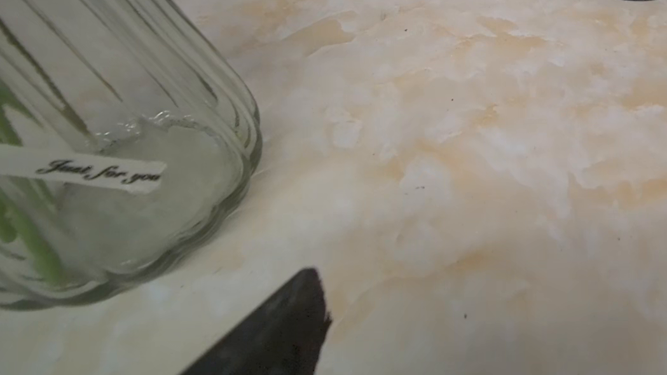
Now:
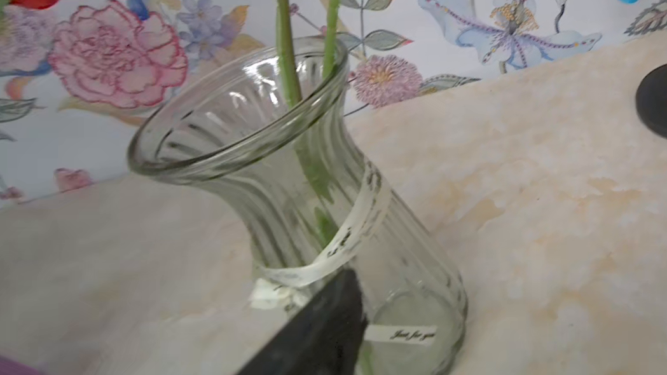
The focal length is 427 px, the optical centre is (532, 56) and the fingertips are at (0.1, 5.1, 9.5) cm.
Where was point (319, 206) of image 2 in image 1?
out of view
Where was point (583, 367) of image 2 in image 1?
[429, 243]
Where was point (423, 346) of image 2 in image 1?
[129, 193]
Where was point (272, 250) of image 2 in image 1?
out of view
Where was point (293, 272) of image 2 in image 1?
out of view
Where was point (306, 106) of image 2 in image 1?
out of view
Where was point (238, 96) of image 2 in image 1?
out of view
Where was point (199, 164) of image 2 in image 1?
out of view
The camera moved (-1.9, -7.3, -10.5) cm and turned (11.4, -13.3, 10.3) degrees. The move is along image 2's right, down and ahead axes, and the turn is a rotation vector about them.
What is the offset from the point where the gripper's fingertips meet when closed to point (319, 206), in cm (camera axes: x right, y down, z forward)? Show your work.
In image 1: out of view, so can't triangulate
Depth ≈ 21.4 cm
Right of the camera ≈ -10.7 cm
Down from the camera ≈ 7.1 cm
From the fingertips = (right, down, depth) - fingertips = (-10.7, 7.1, 21.4) - (0.1, 5.1, 9.5) = (-10.8, 2.0, 11.9) cm
Between the fingers? no
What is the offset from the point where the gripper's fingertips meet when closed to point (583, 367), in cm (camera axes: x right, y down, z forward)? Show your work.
In image 1: (429, 243)
Lens distortion: small, but non-square pixels can throw off triangulation
Depth ≈ 27.6 cm
Right of the camera ≈ 3.3 cm
Down from the camera ≈ 18.8 cm
From the fingertips = (right, down, depth) - fingertips = (3.3, 18.8, 27.6) - (0.1, 5.1, 9.5) = (3.2, 13.7, 18.1) cm
Between the fingers? no
